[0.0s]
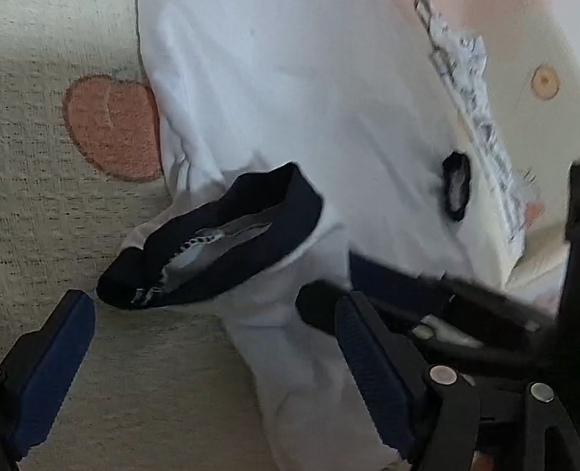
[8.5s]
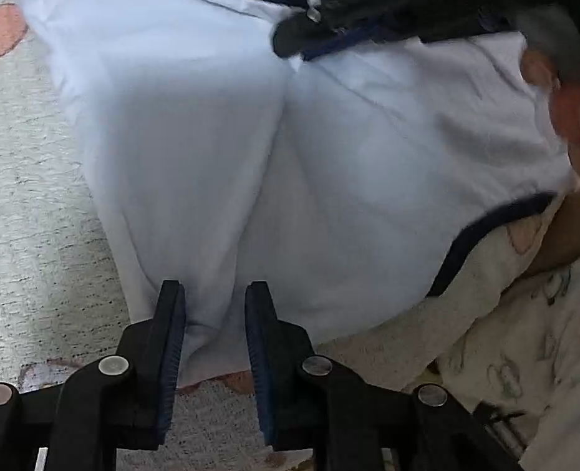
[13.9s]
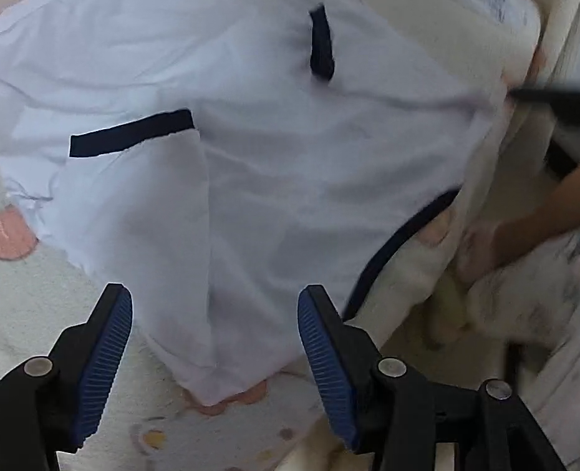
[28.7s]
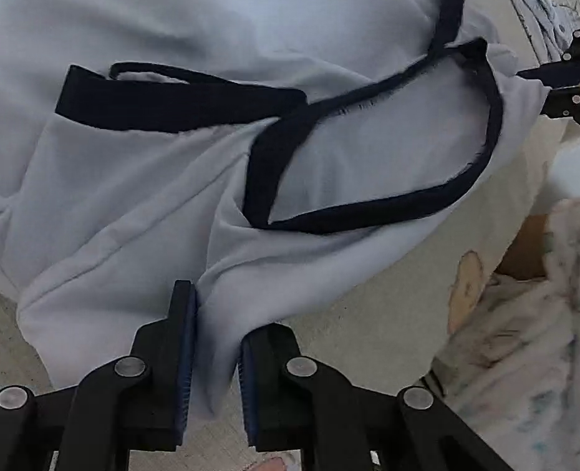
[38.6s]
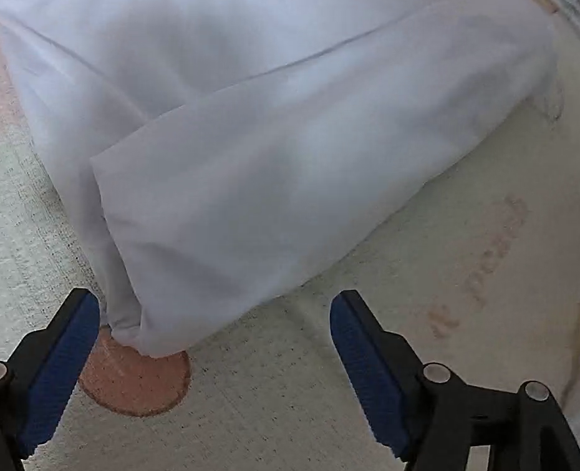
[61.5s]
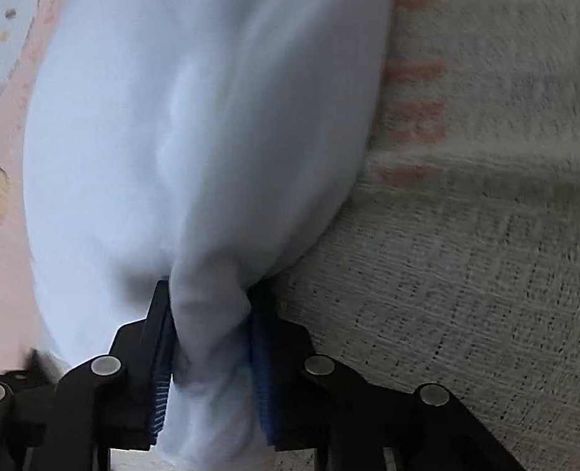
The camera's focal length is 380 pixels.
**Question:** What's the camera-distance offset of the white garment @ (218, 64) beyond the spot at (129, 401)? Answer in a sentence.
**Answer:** The gap is 3.6 cm.

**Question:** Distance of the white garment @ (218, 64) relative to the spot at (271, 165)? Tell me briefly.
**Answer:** roughly 3.8 cm

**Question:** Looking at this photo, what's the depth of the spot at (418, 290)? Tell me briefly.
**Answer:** Maybe 8.6 cm.

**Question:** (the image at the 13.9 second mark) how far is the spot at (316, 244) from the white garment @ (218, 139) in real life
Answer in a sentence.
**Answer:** I get 11.5 cm.

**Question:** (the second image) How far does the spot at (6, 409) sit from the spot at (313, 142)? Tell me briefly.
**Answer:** roughly 16.3 cm

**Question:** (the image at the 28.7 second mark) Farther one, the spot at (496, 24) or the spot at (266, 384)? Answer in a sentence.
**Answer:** That's the spot at (496, 24).

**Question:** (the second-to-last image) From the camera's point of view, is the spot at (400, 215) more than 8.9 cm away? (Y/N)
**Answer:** Y.

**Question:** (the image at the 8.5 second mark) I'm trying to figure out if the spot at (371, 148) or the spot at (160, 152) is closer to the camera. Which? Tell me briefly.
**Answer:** Going with the spot at (160, 152).

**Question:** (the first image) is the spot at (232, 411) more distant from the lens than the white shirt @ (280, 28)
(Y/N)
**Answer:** N.

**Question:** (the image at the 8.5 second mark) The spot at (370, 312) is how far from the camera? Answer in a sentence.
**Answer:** I'd estimate 17.0 cm.

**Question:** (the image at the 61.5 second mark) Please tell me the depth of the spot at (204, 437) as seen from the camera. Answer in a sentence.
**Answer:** That's 10.7 cm.

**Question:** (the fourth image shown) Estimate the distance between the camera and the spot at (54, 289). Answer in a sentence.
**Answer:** I'd say 12.4 cm.

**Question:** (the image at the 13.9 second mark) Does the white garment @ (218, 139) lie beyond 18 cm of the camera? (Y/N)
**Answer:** Y.

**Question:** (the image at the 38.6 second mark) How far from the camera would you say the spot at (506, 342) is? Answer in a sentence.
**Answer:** I'd say 20.3 cm.

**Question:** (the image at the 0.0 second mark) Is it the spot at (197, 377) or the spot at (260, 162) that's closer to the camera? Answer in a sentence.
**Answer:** The spot at (197, 377) is closer.

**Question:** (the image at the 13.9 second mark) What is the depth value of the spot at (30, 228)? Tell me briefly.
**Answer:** Roughly 27.3 cm.

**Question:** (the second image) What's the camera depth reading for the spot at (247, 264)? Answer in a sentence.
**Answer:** Its depth is about 15.6 cm.

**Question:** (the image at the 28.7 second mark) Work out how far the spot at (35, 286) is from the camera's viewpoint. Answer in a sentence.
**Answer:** I'd estimate 12.5 cm.

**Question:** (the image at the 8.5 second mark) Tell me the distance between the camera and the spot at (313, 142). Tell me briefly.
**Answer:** 18.0 cm or so.

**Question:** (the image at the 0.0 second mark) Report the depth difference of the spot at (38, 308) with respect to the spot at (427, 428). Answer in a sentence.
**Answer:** The spot at (38, 308) is farther by 4.9 cm.

